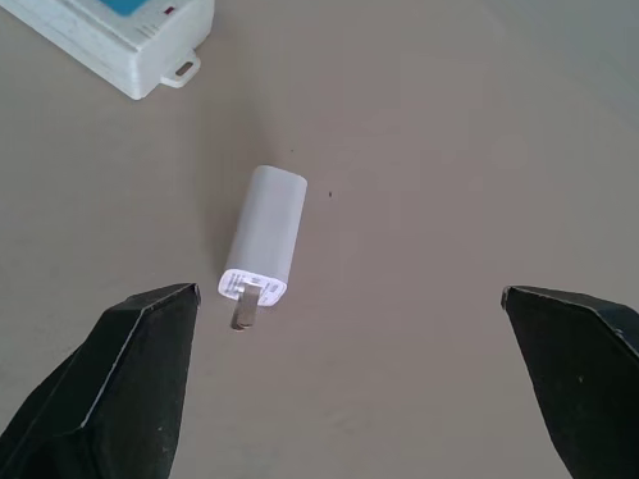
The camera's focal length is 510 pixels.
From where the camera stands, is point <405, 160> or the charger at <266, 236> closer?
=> the charger at <266, 236>
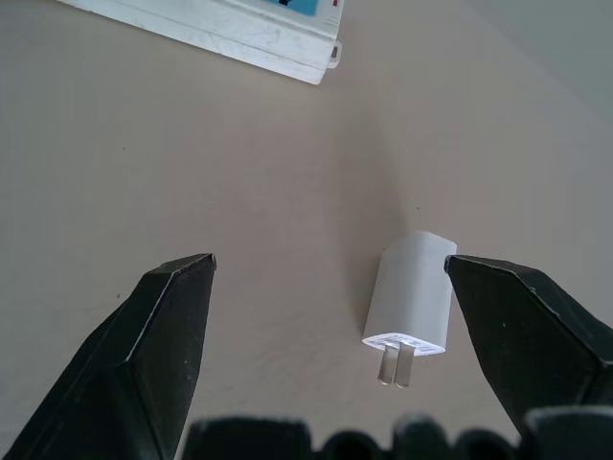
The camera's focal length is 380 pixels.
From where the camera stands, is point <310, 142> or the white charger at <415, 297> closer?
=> the white charger at <415, 297>
